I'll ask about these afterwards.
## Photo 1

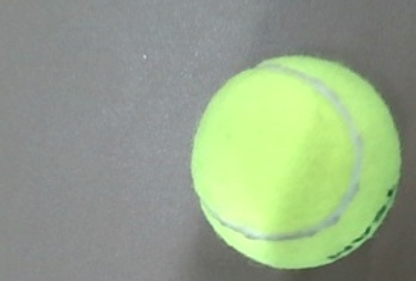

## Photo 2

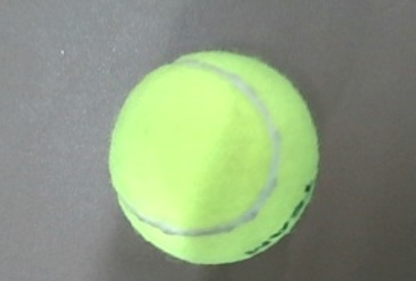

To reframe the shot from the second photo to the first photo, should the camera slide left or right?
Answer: Left.
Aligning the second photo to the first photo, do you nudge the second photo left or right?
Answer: Right.
